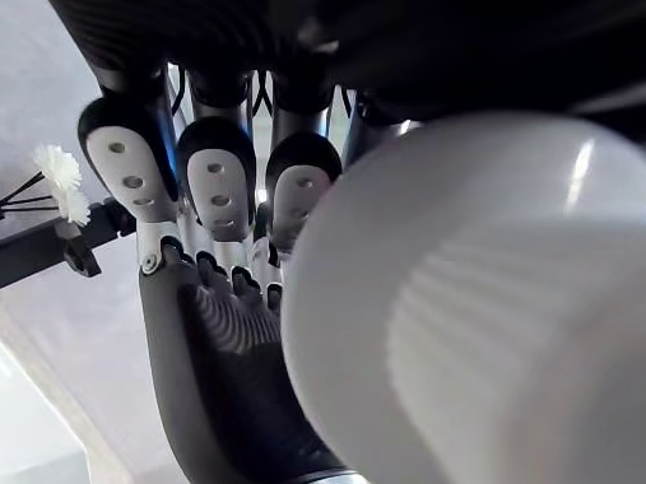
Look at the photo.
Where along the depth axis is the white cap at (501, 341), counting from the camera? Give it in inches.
2.2 inches
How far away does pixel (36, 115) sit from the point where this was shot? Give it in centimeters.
52.6 centimeters
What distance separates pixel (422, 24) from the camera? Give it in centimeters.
5.0 centimeters
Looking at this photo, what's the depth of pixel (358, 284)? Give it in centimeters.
6.6 centimeters
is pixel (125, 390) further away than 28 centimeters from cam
Yes
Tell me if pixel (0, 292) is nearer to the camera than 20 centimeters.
No
